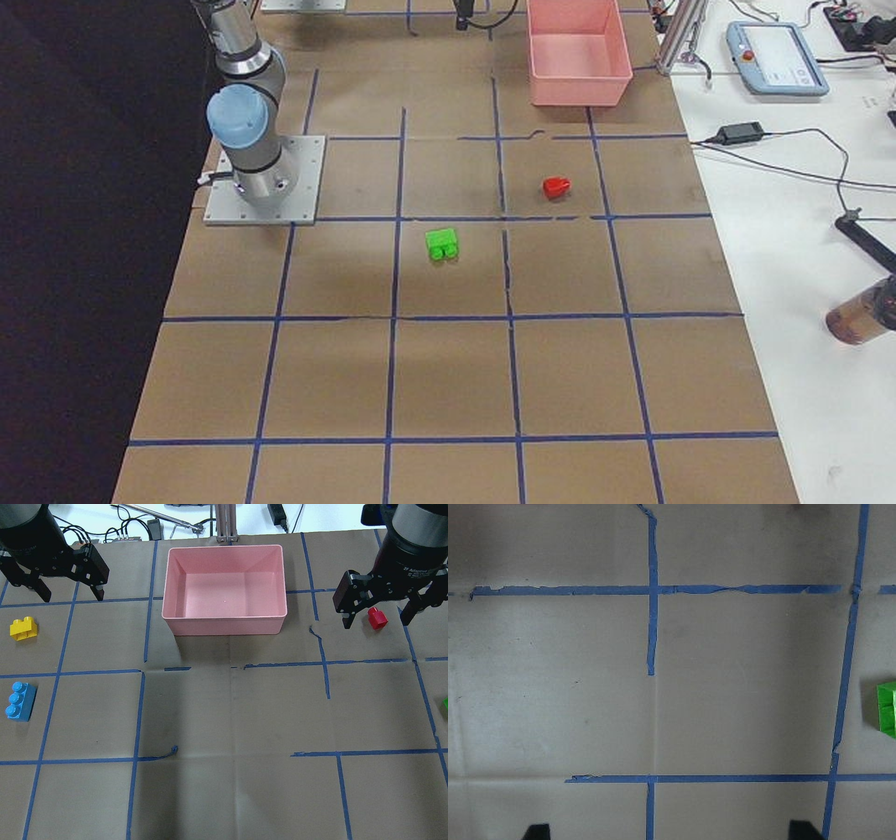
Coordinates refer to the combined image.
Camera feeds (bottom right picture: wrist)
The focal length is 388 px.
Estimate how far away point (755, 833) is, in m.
0.529
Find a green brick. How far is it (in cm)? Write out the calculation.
Position in the image: (892, 709)
Opposite edges: (890, 681), (890, 736)
Apparent size = 736 − 681 = 55 px
Physical size ≈ 6.7 cm
Depth = focal length × physical size ÷ apparent size = 388 × 6.7 ÷ 55 = 47.3 cm
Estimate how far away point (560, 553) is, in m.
0.445
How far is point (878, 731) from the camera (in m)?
0.497
